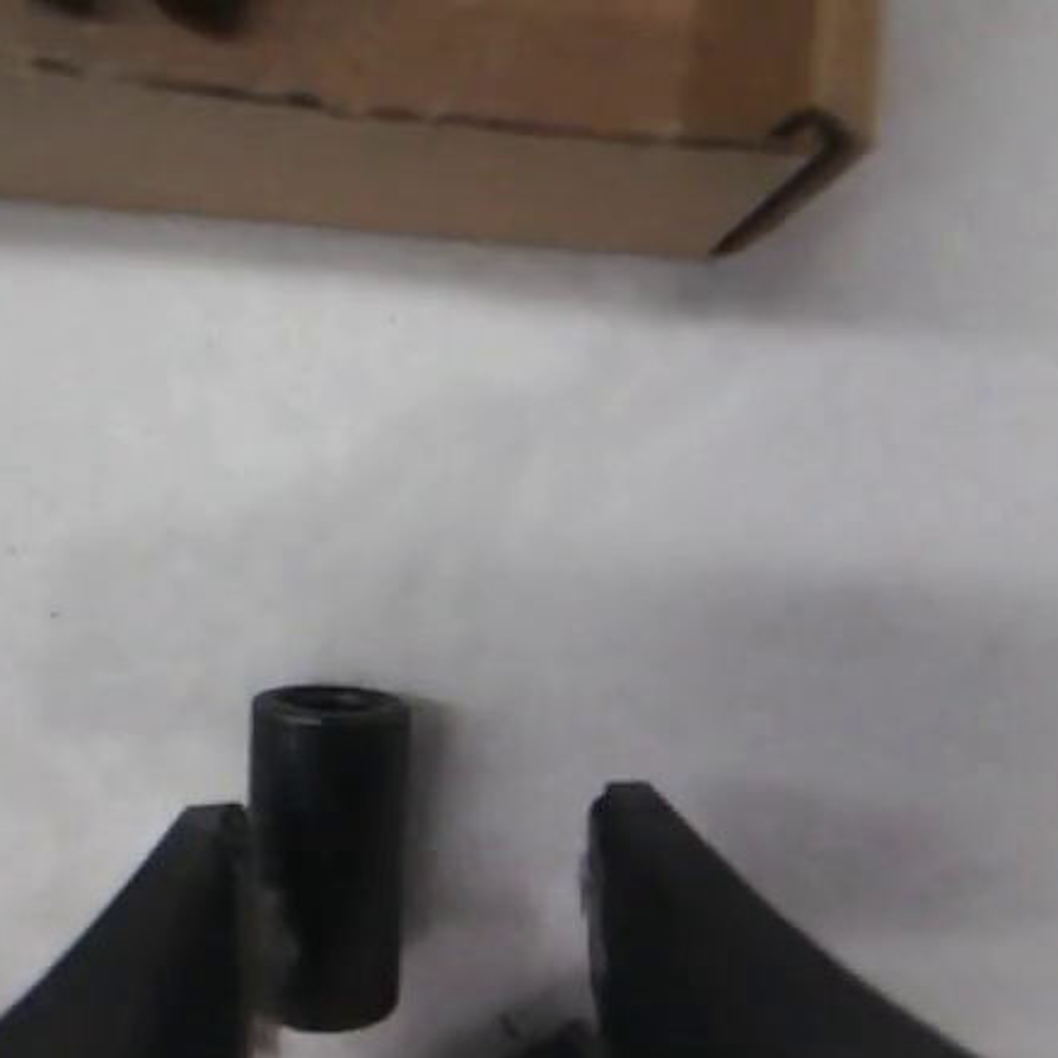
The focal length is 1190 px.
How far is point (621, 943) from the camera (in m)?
0.103
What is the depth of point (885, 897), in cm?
13.4
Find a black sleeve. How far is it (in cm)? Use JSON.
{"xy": [332, 882], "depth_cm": 12.2}
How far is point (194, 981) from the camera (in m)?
0.092
